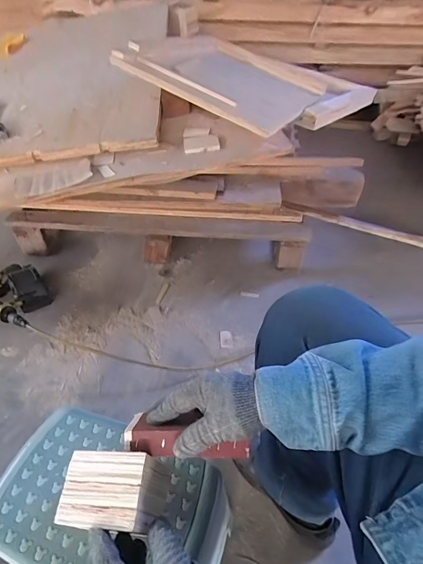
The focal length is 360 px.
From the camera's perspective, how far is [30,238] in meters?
1.236

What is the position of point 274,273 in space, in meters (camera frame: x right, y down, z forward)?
(0.220, -0.022, 1.272)

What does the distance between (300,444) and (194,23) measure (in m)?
1.696

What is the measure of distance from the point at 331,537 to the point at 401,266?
3.065 ft

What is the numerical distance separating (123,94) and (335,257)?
81.9cm

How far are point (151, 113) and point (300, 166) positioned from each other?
0.457 metres

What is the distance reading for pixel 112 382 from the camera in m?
0.907

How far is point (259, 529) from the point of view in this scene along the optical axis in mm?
671

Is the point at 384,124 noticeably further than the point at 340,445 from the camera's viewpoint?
Yes

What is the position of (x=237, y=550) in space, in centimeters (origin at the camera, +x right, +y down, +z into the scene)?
(5.1, 53.2, 63.7)

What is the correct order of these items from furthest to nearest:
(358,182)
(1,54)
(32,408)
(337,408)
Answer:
(1,54) → (358,182) → (32,408) → (337,408)

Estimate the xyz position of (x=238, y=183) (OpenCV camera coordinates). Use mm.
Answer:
(76, -277, 1079)

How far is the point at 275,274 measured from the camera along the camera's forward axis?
1271 mm

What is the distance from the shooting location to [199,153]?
3.153 feet

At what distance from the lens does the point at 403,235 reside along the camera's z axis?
1.235 m

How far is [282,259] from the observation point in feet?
3.920

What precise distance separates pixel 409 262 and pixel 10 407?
131.1 centimetres

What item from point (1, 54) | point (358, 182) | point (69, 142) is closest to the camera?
point (69, 142)

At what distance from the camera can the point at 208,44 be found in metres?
1.255

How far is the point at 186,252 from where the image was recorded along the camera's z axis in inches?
51.57

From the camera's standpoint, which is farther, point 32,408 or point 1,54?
point 1,54

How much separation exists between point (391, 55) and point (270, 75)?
952 millimetres

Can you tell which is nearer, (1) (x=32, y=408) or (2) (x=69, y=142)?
(1) (x=32, y=408)
